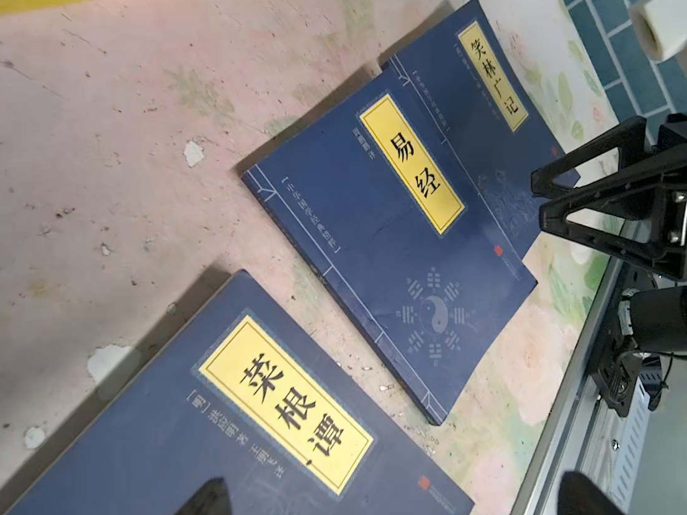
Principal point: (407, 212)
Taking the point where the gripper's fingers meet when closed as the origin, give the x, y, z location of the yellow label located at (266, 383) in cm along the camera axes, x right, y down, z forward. [-5.8, 0.7, 10.2]
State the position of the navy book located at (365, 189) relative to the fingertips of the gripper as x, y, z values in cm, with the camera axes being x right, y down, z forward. [-1.7, -8.6, 16.9]
